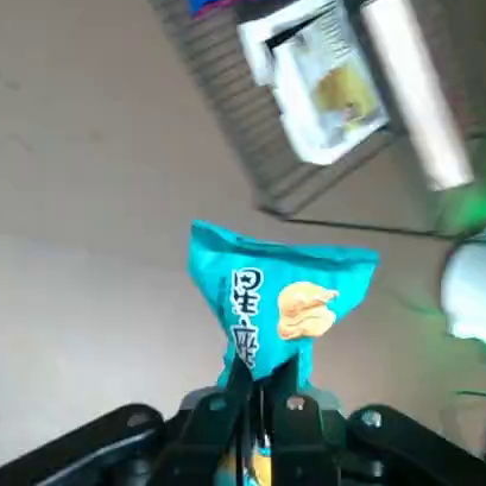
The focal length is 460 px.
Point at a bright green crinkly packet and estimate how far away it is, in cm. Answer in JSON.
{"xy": [276, 295], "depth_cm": 13.4}
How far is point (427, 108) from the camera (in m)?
0.333
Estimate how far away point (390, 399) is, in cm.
67.0
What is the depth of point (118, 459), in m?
0.095
